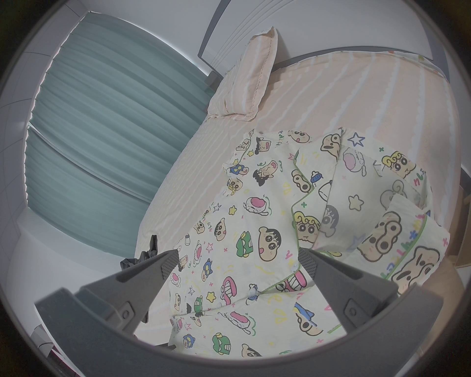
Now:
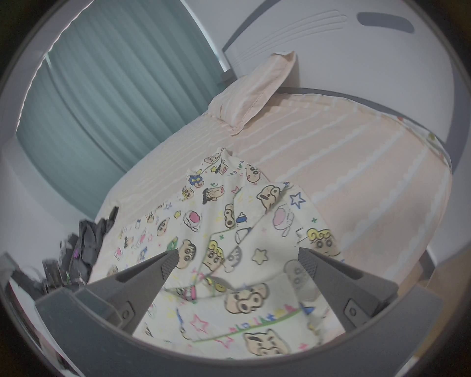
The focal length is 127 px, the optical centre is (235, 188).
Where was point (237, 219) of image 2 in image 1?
[311, 180]
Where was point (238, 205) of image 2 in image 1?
[304, 166]
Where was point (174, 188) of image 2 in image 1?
[214, 189]
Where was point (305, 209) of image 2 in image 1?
[368, 144]
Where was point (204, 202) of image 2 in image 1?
[261, 184]
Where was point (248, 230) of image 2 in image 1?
[330, 183]
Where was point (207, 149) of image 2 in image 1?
[231, 142]
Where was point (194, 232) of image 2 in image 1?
[265, 216]
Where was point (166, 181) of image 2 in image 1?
[201, 188]
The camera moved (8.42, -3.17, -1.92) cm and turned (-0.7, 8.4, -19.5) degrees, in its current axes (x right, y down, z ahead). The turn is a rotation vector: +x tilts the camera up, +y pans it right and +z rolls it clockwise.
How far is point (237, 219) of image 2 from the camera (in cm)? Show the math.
In image 1: (311, 180)
Lens distortion: too large to triangulate
Depth by eye ≈ 20.8 cm
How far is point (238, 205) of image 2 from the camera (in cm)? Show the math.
In image 1: (304, 166)
Lens distortion: too large to triangulate
Depth by eye ≈ 22.1 cm
